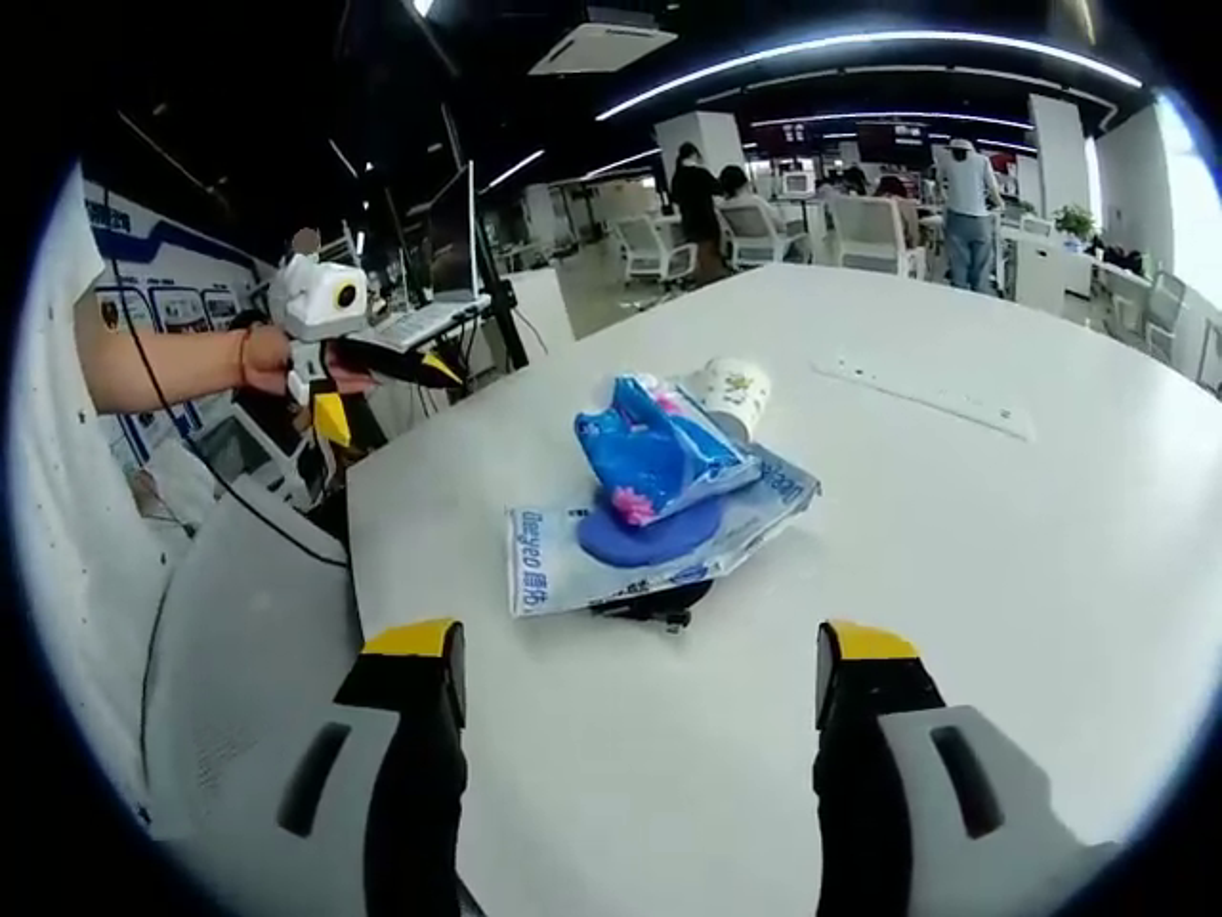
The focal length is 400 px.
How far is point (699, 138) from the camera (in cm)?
435.5
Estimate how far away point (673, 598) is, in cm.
23.9
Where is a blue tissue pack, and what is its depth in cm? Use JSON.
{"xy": [659, 457], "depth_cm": 28.9}
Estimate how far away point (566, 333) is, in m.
2.138
